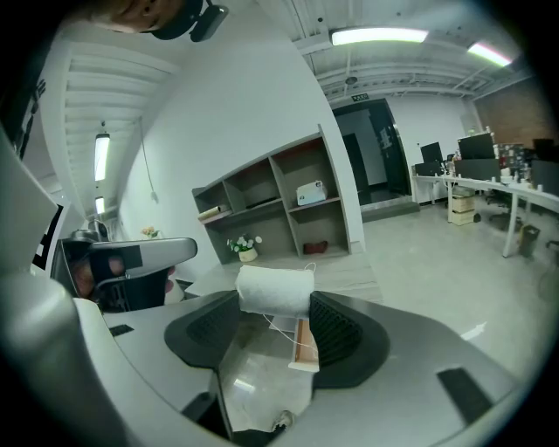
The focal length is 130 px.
Question: How far into the scene is the surface at (272, 165), counting from the camera? I need it in cm.
Answer: About 55.6 cm.

Question: The white roll at (274, 290) further away than the surface at (219, 150)? Return a boolean.
Answer: False

Question: Estimate the distance from the camera to the surface at (318, 178). I need it in cm.
Answer: About 60.5 cm.

